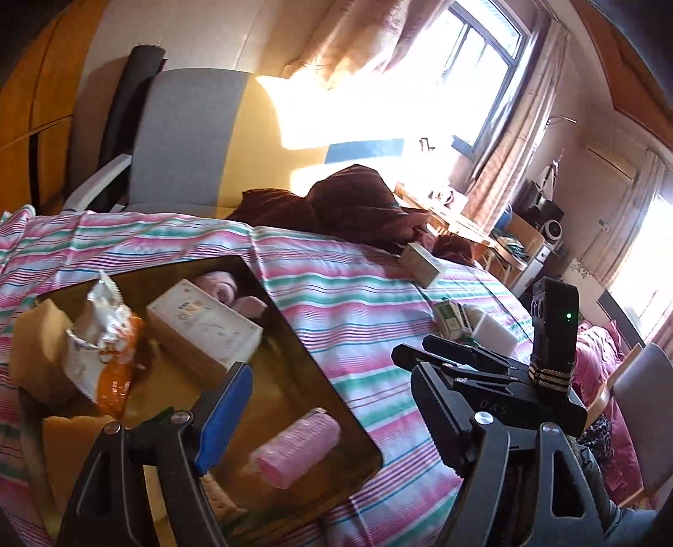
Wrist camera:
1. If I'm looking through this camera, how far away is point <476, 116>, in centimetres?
128.9 centimetres
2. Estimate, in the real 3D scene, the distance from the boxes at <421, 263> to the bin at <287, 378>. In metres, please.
0.381 metres
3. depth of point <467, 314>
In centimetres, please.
46.6 centimetres
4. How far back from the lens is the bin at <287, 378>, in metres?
0.237 metres
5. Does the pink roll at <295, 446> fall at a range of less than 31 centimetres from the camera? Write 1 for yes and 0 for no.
1
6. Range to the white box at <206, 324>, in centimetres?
18.6 centimetres
